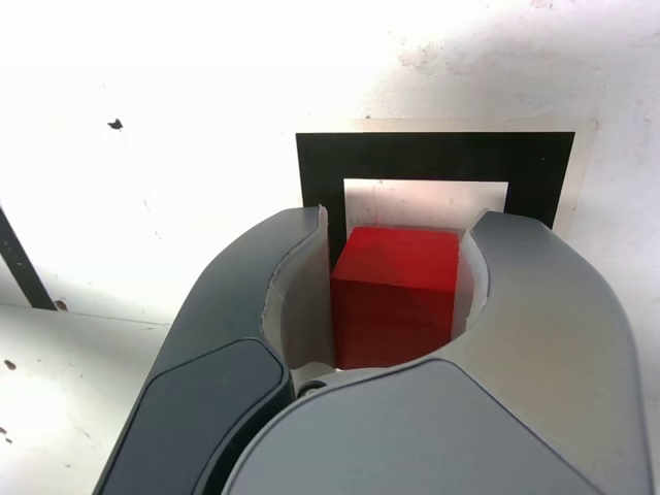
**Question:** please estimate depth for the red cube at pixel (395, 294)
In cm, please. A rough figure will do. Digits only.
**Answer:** 12

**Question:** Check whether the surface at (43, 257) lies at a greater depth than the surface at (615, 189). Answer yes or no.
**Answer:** Yes

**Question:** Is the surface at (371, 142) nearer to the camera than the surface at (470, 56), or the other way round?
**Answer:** surface at (470, 56)

